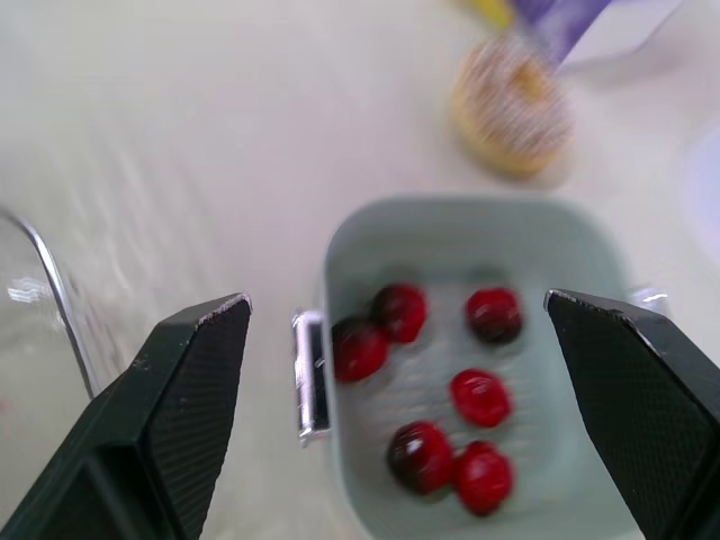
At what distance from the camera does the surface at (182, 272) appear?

~22.6 centimeters

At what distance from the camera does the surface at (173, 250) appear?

~23.1 centimeters

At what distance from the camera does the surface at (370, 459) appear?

~20.9 centimeters

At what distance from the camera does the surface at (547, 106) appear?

~29.7 centimeters

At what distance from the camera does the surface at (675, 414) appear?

~6.2 centimeters

